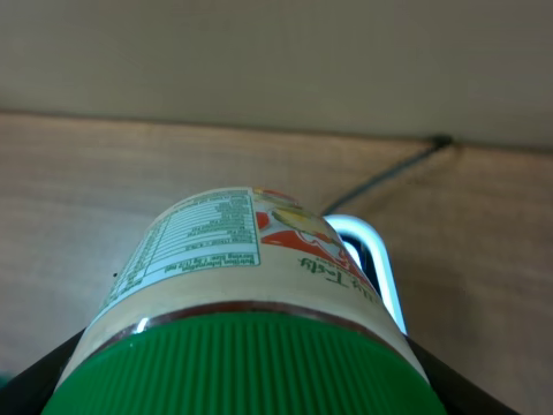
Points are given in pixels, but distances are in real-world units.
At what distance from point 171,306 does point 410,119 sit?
10.21 inches

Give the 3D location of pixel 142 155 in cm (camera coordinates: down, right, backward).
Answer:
(-5.2, -13.2, -35.7)

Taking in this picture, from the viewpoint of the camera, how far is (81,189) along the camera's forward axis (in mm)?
357

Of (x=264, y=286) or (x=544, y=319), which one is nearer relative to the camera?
(x=264, y=286)

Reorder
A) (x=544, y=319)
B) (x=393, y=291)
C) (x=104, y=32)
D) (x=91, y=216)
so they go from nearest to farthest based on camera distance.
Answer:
1. (x=393, y=291)
2. (x=544, y=319)
3. (x=104, y=32)
4. (x=91, y=216)

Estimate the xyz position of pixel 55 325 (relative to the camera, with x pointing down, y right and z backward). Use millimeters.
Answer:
(103, -191, -306)

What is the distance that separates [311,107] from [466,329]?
0.186 meters

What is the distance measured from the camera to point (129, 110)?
0.361 metres

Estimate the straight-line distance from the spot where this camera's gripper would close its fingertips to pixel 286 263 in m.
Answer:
0.032

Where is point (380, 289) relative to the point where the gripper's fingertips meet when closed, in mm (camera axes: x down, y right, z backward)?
(5, 59, -93)

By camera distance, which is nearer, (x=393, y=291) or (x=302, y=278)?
(x=302, y=278)

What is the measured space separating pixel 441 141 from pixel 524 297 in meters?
0.121

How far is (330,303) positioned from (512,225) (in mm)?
246

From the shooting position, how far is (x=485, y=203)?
274mm

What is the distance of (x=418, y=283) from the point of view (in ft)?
0.863

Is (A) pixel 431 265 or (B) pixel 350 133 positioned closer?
(A) pixel 431 265

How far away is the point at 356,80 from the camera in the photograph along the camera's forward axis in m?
0.253

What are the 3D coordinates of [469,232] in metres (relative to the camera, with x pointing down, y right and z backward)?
(0.017, 0.132, -0.269)

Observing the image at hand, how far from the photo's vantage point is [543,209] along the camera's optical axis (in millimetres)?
266

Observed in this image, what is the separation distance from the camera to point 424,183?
0.947 feet

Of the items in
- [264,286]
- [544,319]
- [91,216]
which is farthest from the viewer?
[91,216]

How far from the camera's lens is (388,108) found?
10.83 inches

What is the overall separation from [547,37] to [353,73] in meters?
0.099

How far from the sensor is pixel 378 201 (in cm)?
29.1

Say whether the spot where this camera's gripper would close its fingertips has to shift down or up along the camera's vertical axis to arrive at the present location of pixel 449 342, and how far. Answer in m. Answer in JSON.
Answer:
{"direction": "down", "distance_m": 0.051}

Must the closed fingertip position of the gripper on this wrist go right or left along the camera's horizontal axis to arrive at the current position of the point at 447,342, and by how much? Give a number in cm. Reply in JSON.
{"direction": "right", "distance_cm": 11.7}

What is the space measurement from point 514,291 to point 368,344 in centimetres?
23.0
